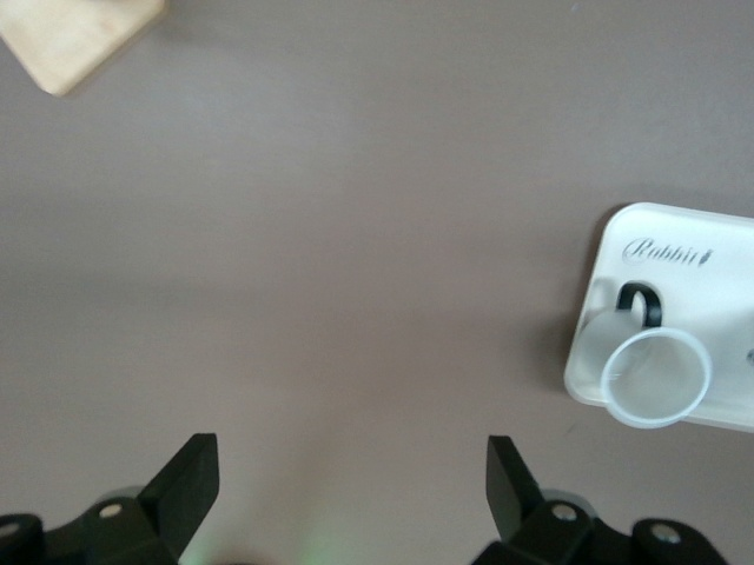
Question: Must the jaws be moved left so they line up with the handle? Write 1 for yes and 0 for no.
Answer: 0

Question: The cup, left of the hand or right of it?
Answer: Right

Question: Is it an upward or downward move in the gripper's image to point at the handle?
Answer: Up

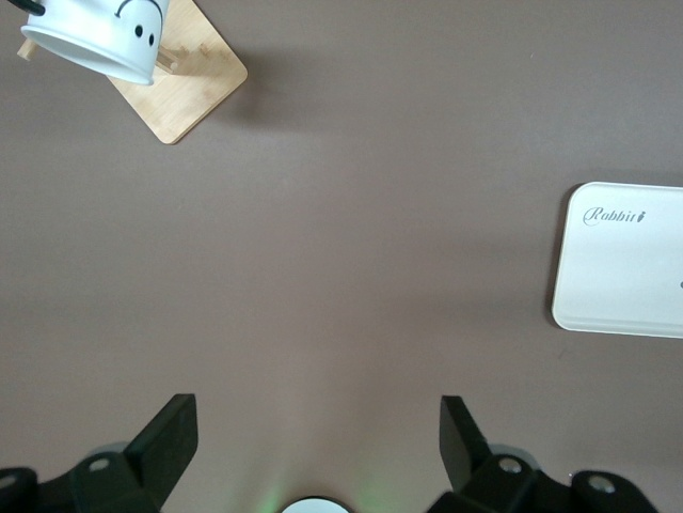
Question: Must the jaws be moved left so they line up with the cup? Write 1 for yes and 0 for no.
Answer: 1

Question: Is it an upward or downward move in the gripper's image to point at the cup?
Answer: Up

